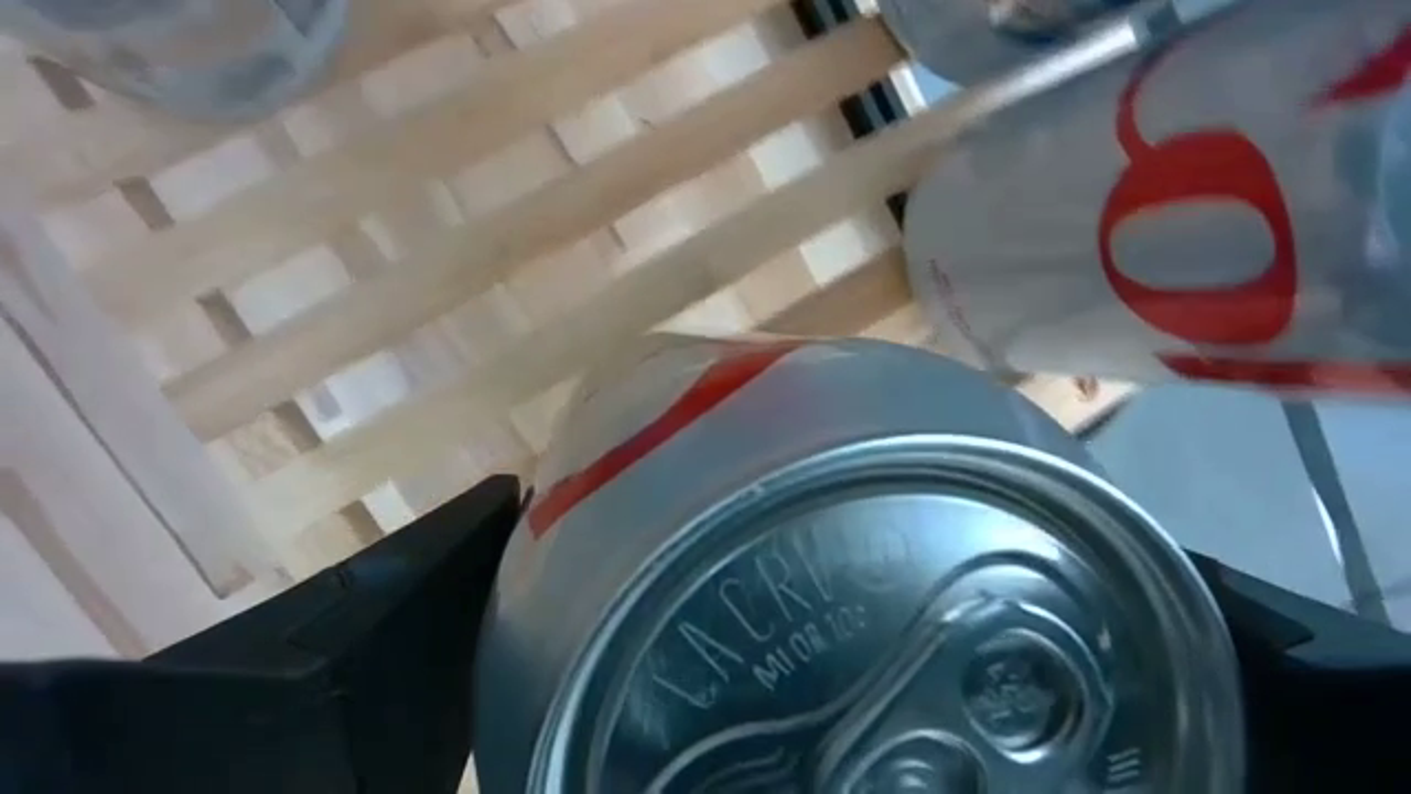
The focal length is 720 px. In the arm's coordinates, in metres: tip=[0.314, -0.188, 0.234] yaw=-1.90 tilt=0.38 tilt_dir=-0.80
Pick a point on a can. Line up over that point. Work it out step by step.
Can: pixel (841, 594)
Where the gripper would land: (770, 512)
Offset right in the picture ≈ -0.006 m (measured in the arm's xy plane; from this camera angle, the point appears right of the landing spot)
Offset up in the picture ≈ 0.001 m
Picture right, in the arm's axes = (cos(yaw), sin(yaw)) = (cos(-1.90), sin(-1.90)) = (-0.323, -0.946)
Picture up, in the arm's axes = (-sin(yaw), cos(yaw)) = (0.946, -0.323)
Move = offset right × picture right + offset up × picture up = -0.006 × (-0.323, -0.946) + 0.001 × (0.946, -0.323) = (0.003, 0.005) m
Goal = tip + move = (0.314, -0.188) + (0.003, 0.005) = (0.317, -0.183) m
Distance to move = √(0.003² + 0.005²) = 0.006 m
Lined up before the move (within 0.02 m)? 0.006 < 0.02, so yes
